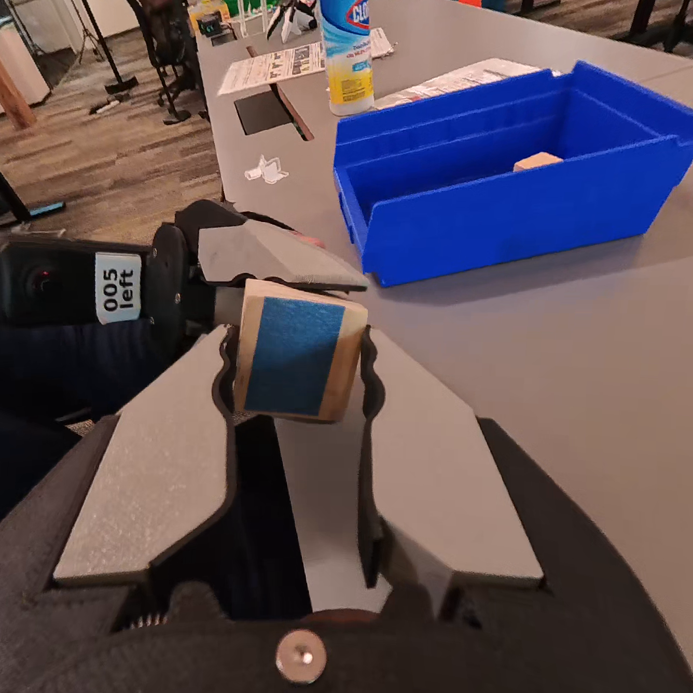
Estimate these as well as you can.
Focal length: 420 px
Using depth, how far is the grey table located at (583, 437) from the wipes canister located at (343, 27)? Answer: approximately 73.2cm
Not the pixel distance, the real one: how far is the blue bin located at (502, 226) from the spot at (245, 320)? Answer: approximately 35.0cm
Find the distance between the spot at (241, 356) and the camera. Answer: approximately 13.0cm
